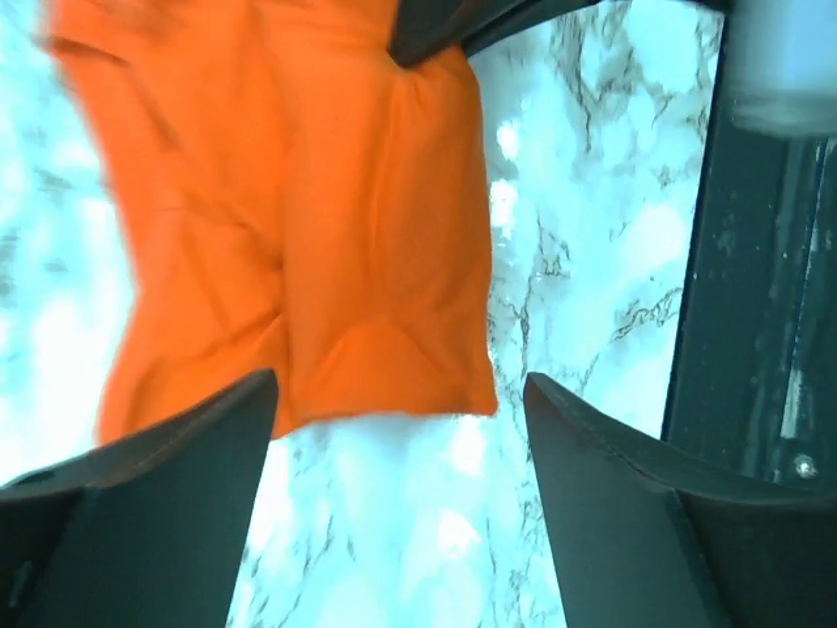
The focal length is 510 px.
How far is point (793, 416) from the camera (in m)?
0.261
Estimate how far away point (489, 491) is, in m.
0.243
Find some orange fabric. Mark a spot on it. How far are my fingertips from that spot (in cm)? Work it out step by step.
Where the fingertips would meet: pixel (400, 384), depth ≈ 14.9 cm
Orange fabric: pixel (297, 177), depth ≈ 18.9 cm
Ahead = object depth - fingertip depth = 18.9 - 14.9 = 4.0 cm
Right of the fingertips ≈ -4.0 cm
Down from the fingertips ≈ -7.2 cm
Total distance = √(ahead² + right² + down²) = √(4.0² + (-4.0)² + (-7.2)²) = 9.2 cm
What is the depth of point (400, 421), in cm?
23.6
